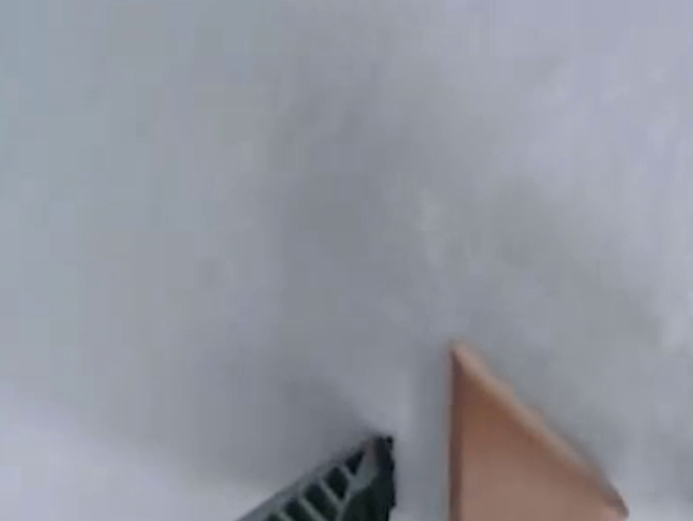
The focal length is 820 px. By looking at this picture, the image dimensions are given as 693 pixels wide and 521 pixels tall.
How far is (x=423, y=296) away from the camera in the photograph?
0.379 ft

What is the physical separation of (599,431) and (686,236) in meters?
0.032

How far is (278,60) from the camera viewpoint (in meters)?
0.108

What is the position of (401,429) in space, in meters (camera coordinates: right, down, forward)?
(0.008, 0.025, 0.121)

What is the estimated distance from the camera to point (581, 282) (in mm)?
113

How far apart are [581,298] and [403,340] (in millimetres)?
26

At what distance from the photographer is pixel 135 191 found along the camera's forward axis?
114 millimetres

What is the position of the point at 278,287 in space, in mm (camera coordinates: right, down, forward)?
(-9, 4, 116)

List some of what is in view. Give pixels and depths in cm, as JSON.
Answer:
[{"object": "bare wooden triangle", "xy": [508, 511], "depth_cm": 11.8}]

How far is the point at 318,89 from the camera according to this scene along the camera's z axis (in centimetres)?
10.9

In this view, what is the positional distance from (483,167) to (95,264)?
0.180ft

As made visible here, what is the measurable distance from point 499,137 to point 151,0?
4.7 cm

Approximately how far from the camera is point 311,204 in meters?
0.113

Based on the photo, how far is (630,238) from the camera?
11.1 centimetres

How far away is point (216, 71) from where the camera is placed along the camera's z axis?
0.357 feet
